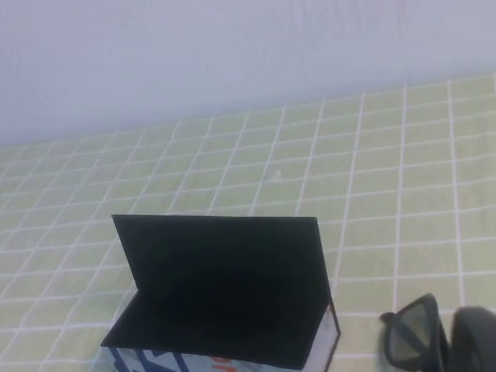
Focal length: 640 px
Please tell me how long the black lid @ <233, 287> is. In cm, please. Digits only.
15.2
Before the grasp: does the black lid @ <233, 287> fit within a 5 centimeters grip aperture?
No.
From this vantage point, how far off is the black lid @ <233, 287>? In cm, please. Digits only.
46.8
